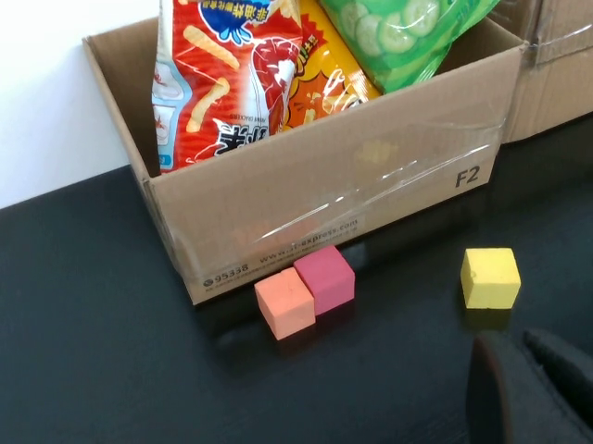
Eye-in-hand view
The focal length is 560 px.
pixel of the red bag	x=221, y=84
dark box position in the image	Not in the image.
